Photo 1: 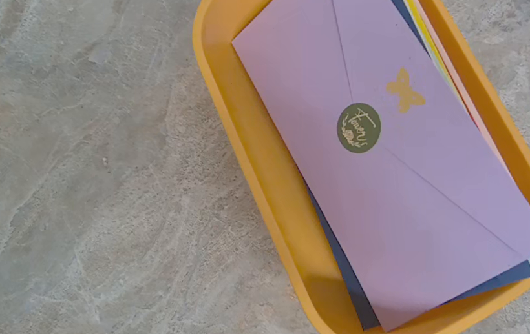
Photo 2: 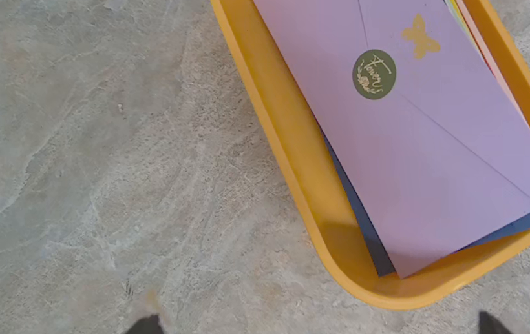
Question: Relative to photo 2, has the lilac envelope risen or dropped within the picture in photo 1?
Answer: dropped

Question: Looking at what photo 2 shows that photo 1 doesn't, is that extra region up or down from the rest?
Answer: down

